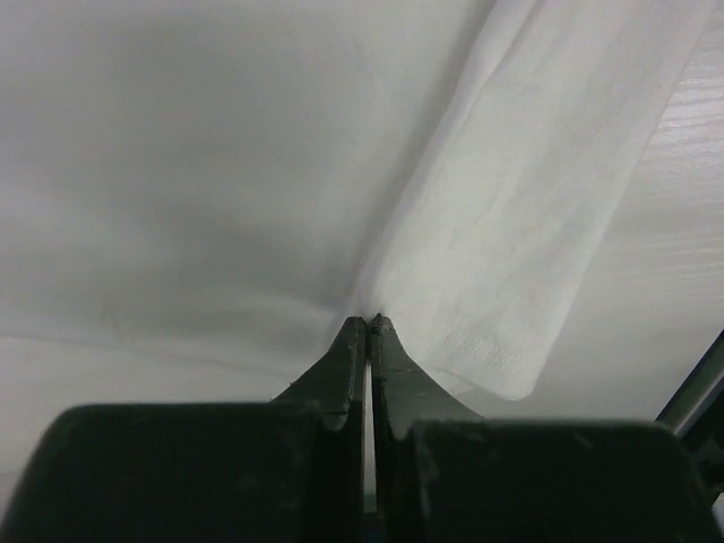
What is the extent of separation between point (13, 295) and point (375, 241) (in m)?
0.111

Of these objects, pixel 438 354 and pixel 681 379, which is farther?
pixel 681 379

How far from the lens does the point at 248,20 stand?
0.095 metres

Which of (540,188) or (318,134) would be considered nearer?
(318,134)

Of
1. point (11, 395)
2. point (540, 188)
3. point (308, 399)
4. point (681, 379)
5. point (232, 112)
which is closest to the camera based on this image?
point (308, 399)

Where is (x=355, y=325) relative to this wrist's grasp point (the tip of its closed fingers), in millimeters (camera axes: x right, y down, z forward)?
(-5, -3, -14)

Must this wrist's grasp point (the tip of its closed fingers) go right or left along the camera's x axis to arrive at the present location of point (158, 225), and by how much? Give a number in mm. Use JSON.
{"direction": "left", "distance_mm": 60}

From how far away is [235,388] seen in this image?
177 millimetres

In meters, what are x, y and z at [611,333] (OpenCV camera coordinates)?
(0.106, 0.027, 0.191)

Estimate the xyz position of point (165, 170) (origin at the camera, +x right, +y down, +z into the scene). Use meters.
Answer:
(-0.053, -0.027, 0.114)

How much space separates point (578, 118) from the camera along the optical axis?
4.81 inches

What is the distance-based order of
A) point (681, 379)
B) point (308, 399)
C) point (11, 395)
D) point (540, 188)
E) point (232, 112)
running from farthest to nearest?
point (681, 379) > point (11, 395) > point (540, 188) > point (232, 112) > point (308, 399)

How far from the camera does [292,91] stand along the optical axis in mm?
107

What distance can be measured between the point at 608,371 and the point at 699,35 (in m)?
0.149

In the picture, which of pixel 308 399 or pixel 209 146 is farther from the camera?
pixel 209 146

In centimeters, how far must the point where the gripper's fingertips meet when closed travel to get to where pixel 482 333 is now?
4.7

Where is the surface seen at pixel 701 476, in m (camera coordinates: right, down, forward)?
(0.223, 0.137, 0.292)

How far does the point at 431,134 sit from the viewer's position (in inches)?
4.70

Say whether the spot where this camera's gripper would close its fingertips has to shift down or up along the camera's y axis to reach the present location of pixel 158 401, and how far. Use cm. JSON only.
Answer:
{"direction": "down", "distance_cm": 3.2}

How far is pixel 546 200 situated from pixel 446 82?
0.052m

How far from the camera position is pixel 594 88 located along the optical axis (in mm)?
117

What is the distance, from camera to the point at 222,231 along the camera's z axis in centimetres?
12.9

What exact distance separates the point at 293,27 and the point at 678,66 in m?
0.101

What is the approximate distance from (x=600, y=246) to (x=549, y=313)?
0.031 m

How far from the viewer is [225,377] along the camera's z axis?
0.562ft

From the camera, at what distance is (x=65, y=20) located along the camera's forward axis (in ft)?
0.296

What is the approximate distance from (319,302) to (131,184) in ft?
0.223
